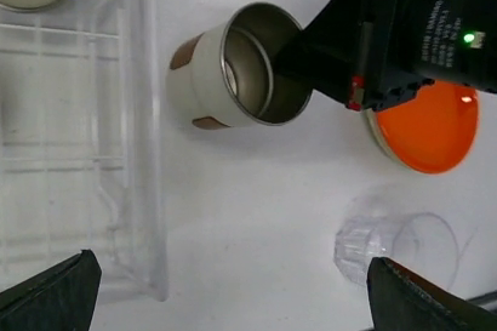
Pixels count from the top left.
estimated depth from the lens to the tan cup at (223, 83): 0.304 m.
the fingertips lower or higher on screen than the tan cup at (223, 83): Lower.
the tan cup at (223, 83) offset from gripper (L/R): Left by 0.014 m.
